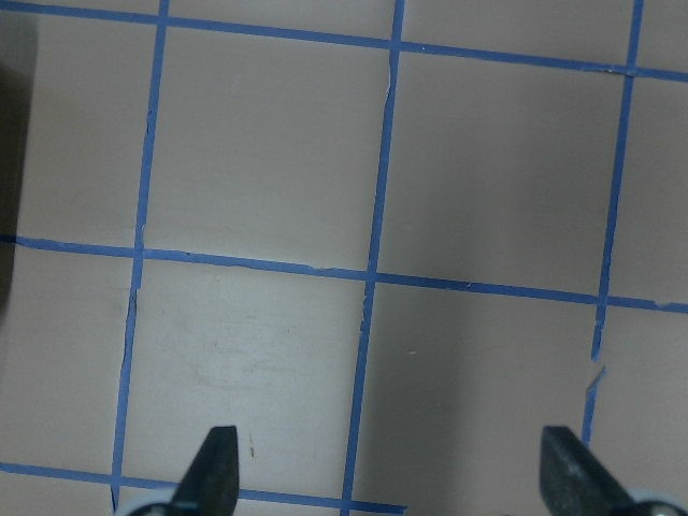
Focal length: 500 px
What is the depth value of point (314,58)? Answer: 51.2 cm.
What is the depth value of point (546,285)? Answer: 51.7 cm.
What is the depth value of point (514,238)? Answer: 51.6 cm.
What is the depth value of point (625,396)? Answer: 52.0 cm.
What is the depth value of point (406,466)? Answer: 52.0 cm.
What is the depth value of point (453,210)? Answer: 51.6 cm.
